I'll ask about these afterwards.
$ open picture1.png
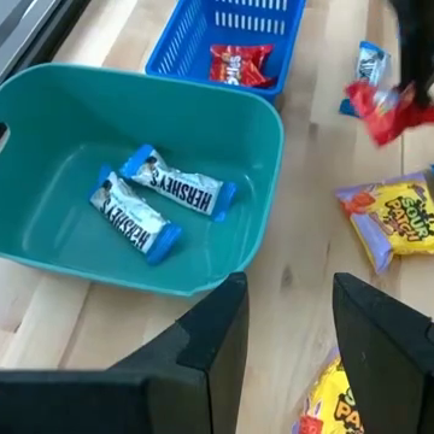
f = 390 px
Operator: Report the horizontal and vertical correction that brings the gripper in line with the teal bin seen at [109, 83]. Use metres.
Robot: left: 0.119 / up: 0.053
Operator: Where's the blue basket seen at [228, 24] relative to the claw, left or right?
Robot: left
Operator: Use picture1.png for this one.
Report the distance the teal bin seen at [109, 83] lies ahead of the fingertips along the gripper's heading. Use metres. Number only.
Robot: 0.206
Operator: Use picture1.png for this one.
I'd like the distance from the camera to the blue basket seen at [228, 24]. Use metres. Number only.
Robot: 0.412
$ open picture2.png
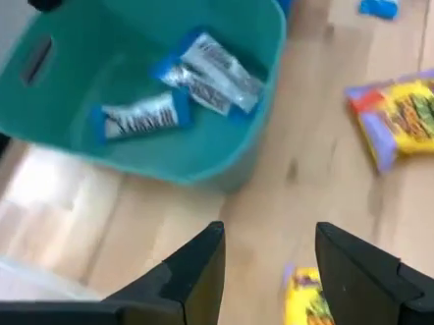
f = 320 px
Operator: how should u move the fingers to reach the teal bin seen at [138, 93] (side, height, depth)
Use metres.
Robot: left: 0.110 / up: 0.029 / forward: 0.215
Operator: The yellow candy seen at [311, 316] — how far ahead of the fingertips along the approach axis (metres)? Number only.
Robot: 0.065
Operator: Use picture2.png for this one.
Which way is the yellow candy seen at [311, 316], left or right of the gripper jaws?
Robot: right
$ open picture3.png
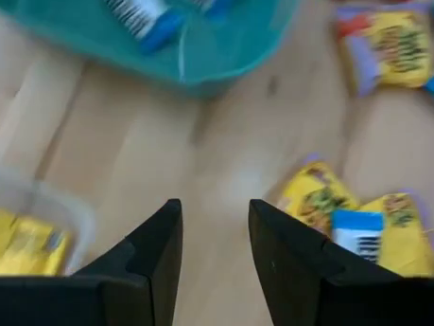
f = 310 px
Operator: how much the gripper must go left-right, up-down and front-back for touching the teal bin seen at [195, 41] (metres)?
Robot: left: 0.005 / up: 0.059 / forward: 0.157
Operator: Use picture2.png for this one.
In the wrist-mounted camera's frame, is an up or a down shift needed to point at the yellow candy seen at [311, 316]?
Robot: down
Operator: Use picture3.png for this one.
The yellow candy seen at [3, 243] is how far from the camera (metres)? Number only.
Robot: 0.197
